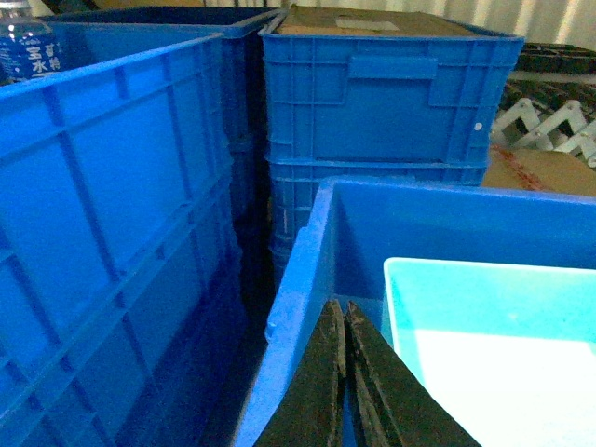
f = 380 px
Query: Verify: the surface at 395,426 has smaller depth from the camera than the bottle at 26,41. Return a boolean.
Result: True
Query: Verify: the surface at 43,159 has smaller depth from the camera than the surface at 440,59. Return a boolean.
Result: True
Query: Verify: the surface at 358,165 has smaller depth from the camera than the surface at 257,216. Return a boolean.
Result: True
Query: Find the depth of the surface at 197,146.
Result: 420 mm
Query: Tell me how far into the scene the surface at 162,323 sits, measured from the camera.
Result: 376 mm
